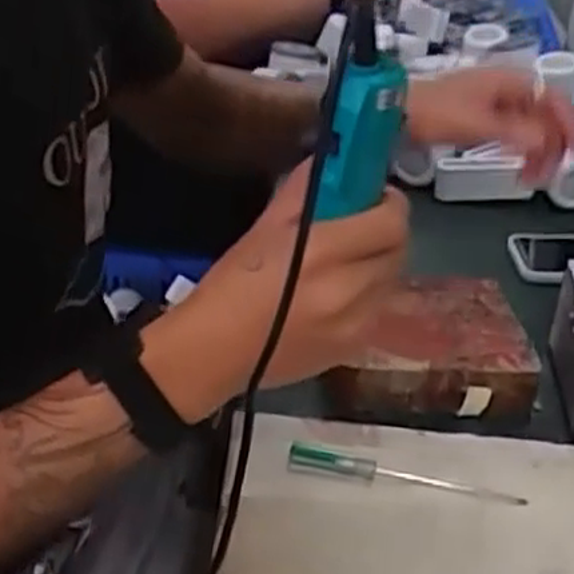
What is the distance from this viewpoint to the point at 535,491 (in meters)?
0.607

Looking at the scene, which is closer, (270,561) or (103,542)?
(270,561)

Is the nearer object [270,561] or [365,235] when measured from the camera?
[365,235]

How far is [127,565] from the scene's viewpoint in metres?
0.673

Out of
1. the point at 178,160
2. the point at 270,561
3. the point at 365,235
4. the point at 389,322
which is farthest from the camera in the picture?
the point at 178,160

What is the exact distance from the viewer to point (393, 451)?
0.625 m

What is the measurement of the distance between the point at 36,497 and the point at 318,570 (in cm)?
16.5

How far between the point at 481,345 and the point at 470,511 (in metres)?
0.128

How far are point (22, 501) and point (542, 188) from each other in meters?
0.609

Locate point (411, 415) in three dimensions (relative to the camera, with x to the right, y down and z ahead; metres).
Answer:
(0.088, 0.091, 0.664)

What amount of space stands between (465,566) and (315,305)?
0.199 metres

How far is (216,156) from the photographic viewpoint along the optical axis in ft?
2.840

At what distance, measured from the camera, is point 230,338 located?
1.578 feet

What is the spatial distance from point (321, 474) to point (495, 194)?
43.5cm

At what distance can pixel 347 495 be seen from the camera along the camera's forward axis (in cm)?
59.2

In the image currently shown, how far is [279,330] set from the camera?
47.2cm

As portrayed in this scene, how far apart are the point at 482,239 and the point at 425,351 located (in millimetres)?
271

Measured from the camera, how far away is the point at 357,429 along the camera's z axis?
25.31 inches

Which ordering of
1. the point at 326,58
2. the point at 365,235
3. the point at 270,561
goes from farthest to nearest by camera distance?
the point at 326,58
the point at 270,561
the point at 365,235

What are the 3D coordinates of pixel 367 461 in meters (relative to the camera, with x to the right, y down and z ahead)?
(0.052, 0.113, 0.612)

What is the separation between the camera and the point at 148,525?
2.210ft

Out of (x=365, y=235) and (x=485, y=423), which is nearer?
(x=365, y=235)

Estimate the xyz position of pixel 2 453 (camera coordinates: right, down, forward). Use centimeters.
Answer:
(-14.4, 8.4, 47.8)
